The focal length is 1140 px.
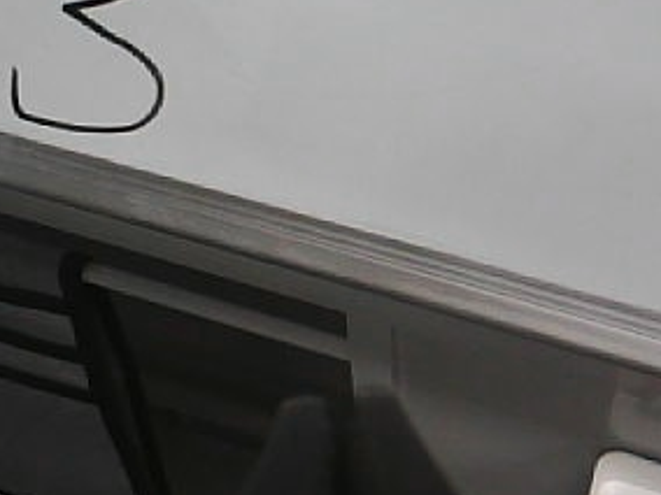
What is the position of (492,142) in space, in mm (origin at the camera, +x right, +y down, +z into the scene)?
(52, -34, 362)

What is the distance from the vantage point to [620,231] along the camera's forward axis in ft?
1.17

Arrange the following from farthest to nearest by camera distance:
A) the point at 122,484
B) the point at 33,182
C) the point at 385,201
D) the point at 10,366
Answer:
the point at 122,484 > the point at 10,366 > the point at 33,182 > the point at 385,201

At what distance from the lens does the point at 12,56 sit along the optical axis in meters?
0.42

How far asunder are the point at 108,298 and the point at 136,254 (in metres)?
0.06

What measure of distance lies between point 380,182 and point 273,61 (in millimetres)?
55

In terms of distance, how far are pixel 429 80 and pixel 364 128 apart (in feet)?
0.09

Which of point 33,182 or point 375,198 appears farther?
point 33,182

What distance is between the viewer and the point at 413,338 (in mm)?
470

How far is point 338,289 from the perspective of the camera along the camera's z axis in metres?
0.40

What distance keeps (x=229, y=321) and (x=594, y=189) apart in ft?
0.72

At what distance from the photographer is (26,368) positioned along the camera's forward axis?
2.031 ft

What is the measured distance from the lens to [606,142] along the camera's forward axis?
349 mm

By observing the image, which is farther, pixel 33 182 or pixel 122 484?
pixel 122 484

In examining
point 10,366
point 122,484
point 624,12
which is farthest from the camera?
point 122,484

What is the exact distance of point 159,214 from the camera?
411mm

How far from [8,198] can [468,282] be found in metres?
0.20

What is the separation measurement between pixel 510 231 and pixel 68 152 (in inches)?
6.56

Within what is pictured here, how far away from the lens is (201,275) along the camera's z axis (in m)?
0.50

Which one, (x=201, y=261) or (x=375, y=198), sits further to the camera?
(x=201, y=261)

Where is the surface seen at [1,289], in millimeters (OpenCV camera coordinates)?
(-163, 20, 569)

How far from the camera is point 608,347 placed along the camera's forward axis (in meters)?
0.36

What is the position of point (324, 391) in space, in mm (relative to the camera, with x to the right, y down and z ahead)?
(-3, 68, 546)
